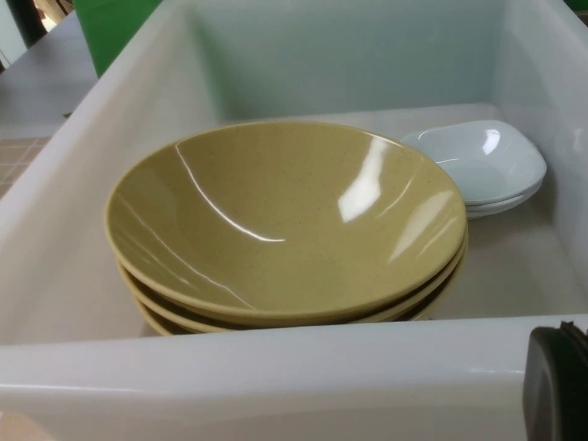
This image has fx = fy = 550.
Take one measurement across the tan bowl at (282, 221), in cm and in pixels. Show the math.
True size ≈ 21.3 cm
Opposite edges: (107, 232), (465, 213)
Size in pixels = √((465 − 107)² + (232 − 213)²) = 359 px
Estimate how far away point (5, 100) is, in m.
0.823
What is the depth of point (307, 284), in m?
0.404
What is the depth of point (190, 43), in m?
0.613
